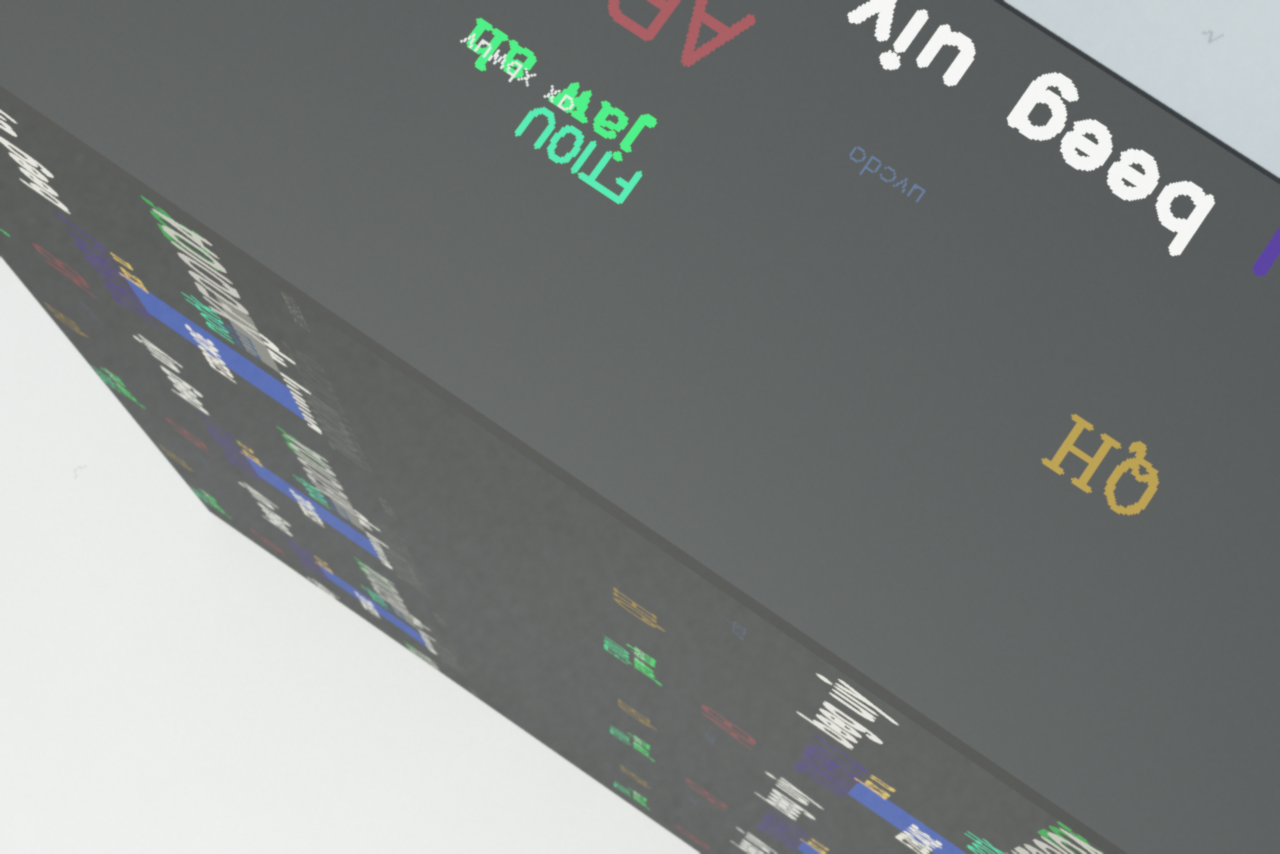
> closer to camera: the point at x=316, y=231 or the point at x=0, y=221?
The point at x=316, y=231 is in front.
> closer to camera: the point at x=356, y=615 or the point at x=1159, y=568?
The point at x=1159, y=568 is in front.
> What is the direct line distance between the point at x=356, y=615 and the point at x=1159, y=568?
About 12.1 inches apart.
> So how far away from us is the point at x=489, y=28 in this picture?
Approximately 9.2 inches.
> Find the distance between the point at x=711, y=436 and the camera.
Depth: 8.9 inches.
